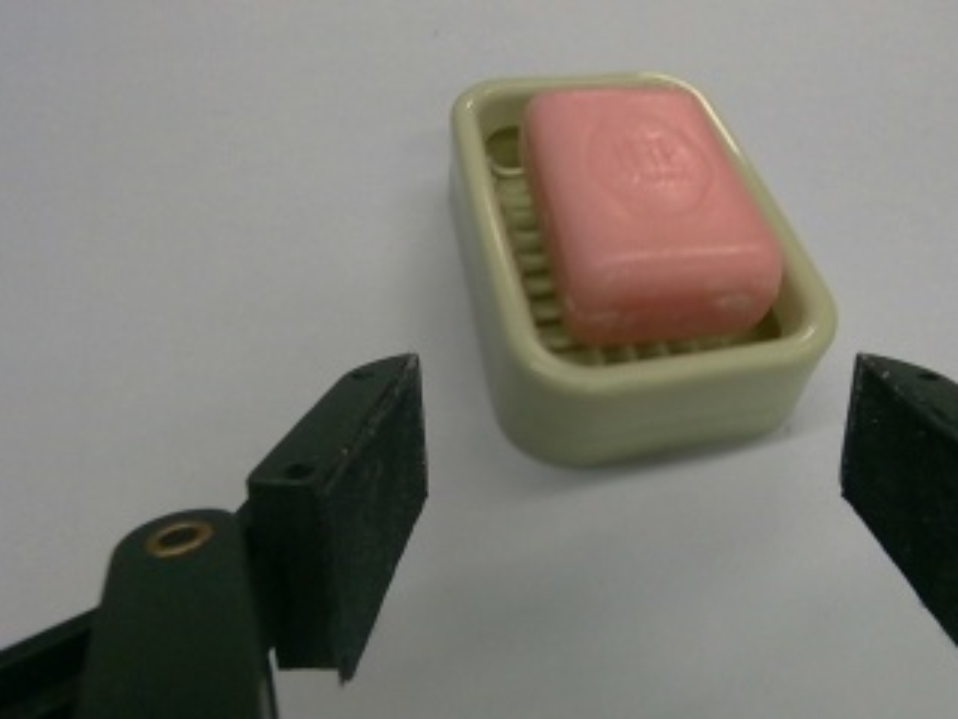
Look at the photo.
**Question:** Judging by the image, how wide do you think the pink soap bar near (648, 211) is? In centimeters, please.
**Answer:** 5.3 cm.

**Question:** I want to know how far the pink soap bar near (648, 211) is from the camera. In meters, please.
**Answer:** 0.156 m.

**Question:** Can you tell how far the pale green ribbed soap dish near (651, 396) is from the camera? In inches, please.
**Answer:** 5.9 in.

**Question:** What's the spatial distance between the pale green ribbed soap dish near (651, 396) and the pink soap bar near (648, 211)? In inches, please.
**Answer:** 1.8 in.

